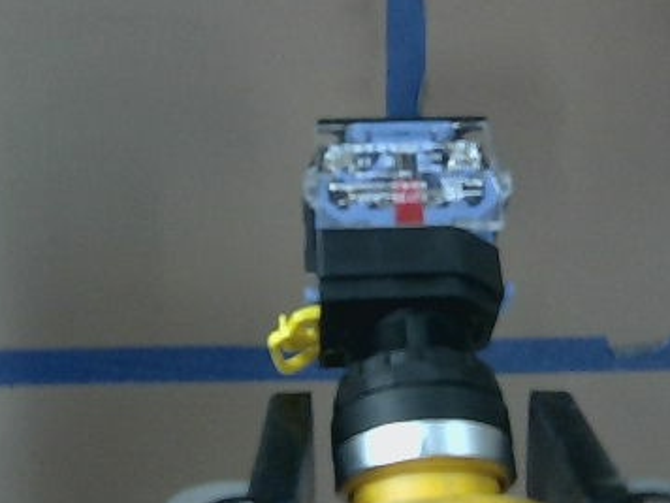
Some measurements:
Q1. What is the direct line distance between point (x=640, y=454) and point (x=556, y=219)? Measure in centimetres.
A1. 6.6

Q2. What is the direct line distance between point (x=603, y=475) and point (x=138, y=166)? Measure in centimetres.
A2. 14.2

Q3. What is the direct line distance between point (x=535, y=204) and point (x=622, y=460)? Measure in centimetres.
A3. 7.1

Q4. Guess how far point (x=640, y=454) is from the lens. Measure in centimetres.
A4. 22.9

Q5. Compared with point (x=603, y=475), is point (x=622, y=460) farther from the camera?
A5. yes

Q6. Could you estimate how far point (x=138, y=166) is from the camera? Measure in centimetres.
A6. 22.3

Q7. Tell me how far into the scene point (x=556, y=219) sits, measured from the camera. Measure in centimetres.
A7. 22.3

